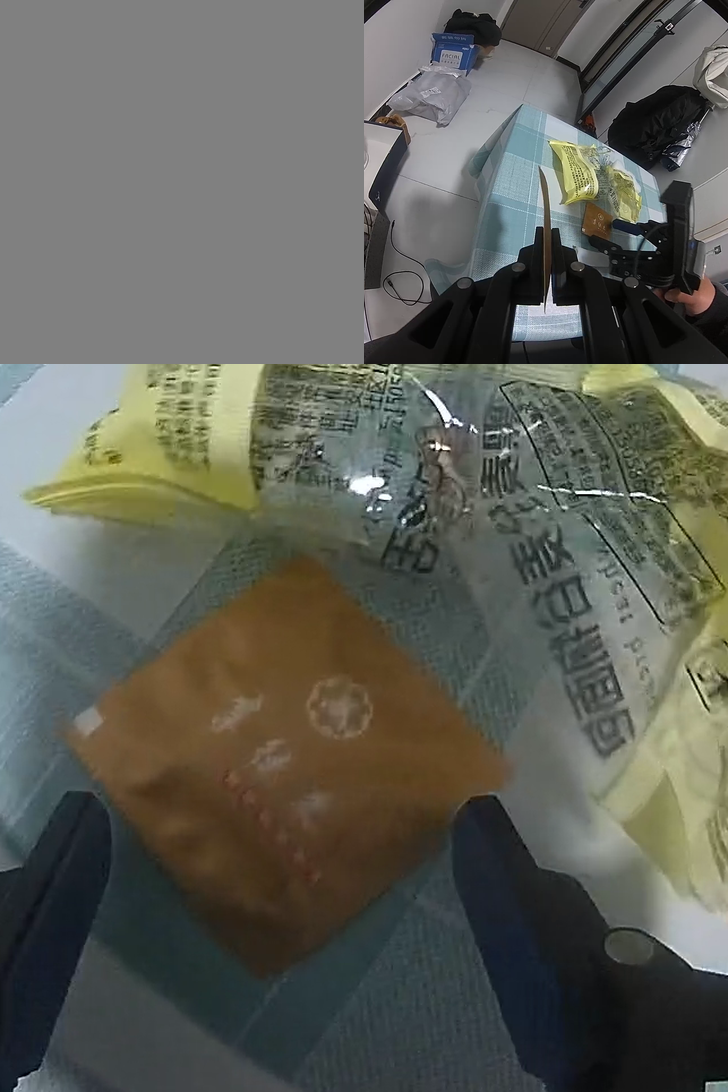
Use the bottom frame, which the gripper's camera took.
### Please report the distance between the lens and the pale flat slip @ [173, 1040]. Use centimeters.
Its depth is about 10.4 cm.

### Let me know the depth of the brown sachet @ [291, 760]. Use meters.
Depth: 0.125 m.

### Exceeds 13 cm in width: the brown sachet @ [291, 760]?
No.

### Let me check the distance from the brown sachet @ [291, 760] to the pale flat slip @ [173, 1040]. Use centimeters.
Roughly 5.5 cm in a straight line.

